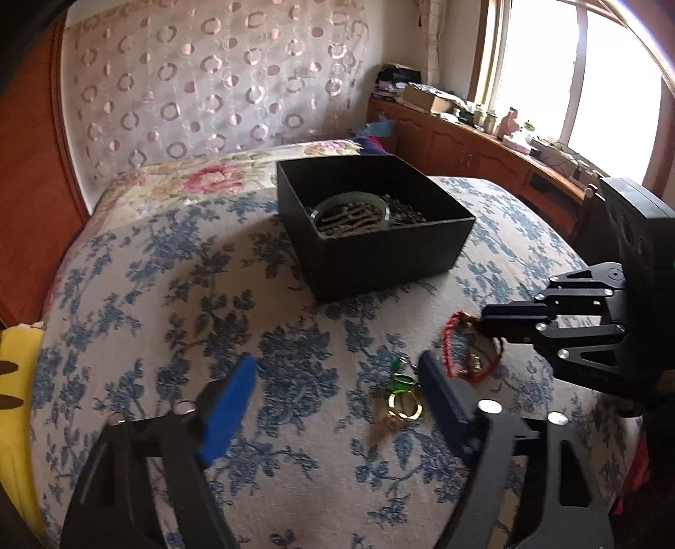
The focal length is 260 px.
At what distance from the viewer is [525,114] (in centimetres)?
101.4

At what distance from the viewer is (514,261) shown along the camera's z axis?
0.782 feet

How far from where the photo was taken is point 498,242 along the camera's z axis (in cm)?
25.9

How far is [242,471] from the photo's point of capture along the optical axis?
3.99 inches

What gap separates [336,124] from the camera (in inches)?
73.34

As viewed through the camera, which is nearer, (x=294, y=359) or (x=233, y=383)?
(x=233, y=383)

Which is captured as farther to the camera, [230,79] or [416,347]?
[230,79]

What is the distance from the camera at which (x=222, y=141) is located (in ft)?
5.275

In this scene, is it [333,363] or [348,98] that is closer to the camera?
[333,363]

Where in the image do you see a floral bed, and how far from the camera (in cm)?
(220, 178), 94.0 cm

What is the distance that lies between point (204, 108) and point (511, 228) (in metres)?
2.000

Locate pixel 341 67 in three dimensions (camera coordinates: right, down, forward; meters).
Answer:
(0.036, -1.729, 1.495)

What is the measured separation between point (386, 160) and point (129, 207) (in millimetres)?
986

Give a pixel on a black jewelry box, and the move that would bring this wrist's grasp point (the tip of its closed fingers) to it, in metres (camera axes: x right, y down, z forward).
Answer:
[376, 237], offset (0.023, -0.064, 0.018)

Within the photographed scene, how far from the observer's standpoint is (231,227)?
0.761ft

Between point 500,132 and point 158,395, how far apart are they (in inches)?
71.50

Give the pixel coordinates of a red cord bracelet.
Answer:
(454, 346)

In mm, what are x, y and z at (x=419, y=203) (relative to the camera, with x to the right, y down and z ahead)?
(78, -79, 228)

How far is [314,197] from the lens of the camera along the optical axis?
244mm

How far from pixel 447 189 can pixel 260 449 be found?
38.0cm
